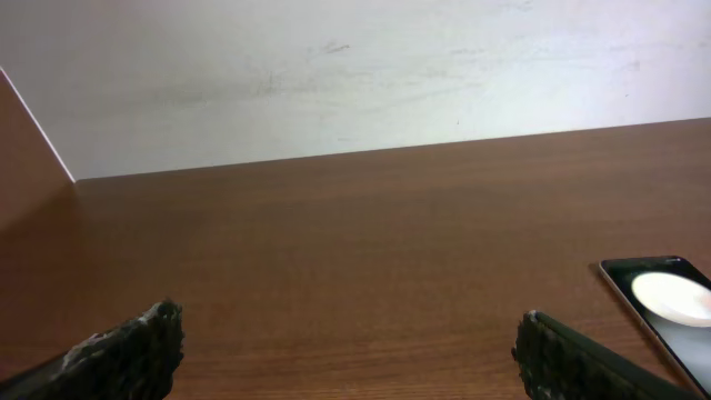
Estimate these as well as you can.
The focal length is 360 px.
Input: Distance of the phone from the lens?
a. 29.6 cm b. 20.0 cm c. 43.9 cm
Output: a
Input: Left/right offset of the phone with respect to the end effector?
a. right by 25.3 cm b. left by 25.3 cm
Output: a
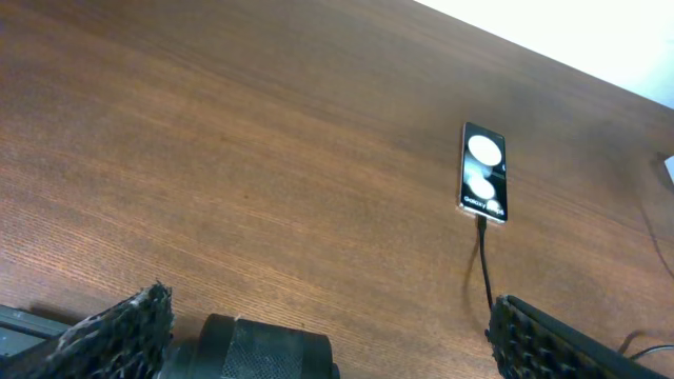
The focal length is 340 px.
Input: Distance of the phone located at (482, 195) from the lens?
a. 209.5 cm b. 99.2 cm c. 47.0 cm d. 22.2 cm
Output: c
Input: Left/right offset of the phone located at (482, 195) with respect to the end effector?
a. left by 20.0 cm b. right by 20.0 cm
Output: b
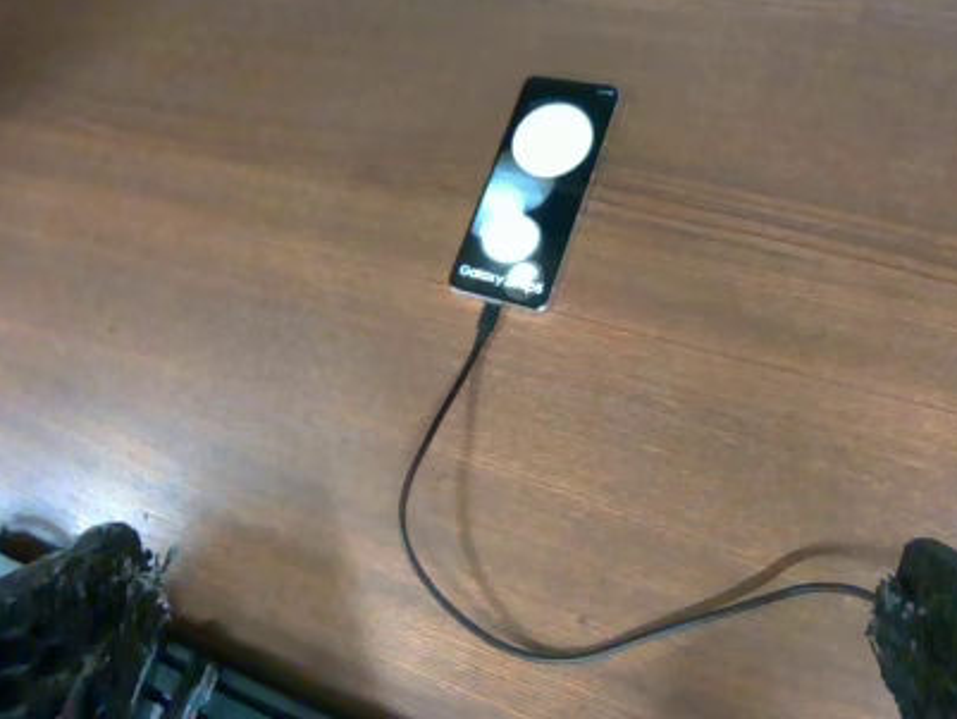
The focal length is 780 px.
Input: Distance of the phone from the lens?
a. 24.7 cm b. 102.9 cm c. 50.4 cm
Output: c
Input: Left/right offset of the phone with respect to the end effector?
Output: left by 1.0 cm
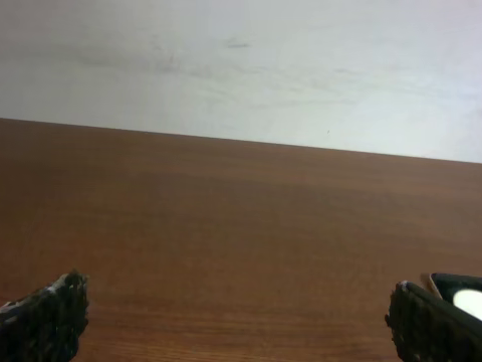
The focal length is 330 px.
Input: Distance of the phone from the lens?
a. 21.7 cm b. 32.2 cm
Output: b
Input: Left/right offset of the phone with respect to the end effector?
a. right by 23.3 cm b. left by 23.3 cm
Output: a
